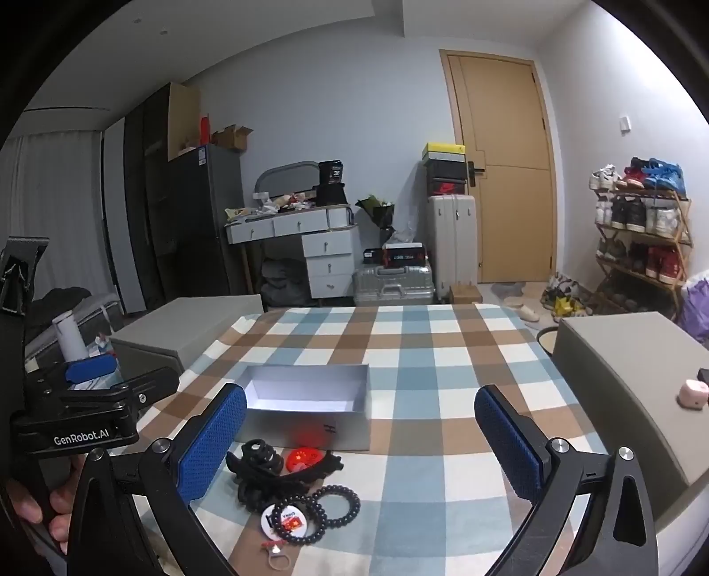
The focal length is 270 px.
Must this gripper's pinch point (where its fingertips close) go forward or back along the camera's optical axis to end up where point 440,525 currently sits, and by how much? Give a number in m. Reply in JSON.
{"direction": "forward", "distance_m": 0.054}

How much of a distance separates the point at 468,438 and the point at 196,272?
7.624 feet

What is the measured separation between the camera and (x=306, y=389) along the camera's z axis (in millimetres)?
375

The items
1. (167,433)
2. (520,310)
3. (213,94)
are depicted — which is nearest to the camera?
(167,433)

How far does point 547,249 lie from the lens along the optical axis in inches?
78.55

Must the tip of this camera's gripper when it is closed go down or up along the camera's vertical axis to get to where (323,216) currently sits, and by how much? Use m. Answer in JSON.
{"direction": "up", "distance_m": 0.631}

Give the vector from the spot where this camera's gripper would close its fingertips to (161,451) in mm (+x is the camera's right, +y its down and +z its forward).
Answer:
(-62, 7, -72)

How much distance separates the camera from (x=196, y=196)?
1.728m

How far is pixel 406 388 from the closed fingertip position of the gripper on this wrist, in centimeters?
28.6

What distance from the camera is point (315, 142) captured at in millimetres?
1944

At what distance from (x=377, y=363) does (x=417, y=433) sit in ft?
0.584

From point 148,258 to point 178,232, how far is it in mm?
603

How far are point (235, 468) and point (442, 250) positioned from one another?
164.1 centimetres

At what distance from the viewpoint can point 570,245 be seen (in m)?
1.808

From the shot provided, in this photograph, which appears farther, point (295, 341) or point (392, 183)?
point (392, 183)

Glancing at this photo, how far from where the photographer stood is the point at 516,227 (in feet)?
6.517

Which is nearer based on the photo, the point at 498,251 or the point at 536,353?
the point at 536,353

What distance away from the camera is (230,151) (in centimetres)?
188.3

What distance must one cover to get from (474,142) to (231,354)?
2245 millimetres

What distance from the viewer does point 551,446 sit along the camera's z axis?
2.38 inches

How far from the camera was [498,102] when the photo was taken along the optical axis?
1602 millimetres

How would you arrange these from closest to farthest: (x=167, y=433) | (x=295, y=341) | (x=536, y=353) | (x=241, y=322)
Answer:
(x=167, y=433)
(x=536, y=353)
(x=295, y=341)
(x=241, y=322)

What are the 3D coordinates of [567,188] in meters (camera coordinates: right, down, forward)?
(1.762, -1.017, 1.688)

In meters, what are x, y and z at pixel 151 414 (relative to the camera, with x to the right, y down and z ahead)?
(-0.362, 0.185, 0.338)

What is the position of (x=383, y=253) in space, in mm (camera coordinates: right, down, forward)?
(126, -315, 1594)

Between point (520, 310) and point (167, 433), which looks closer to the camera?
point (167, 433)

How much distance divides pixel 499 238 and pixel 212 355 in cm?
223.2
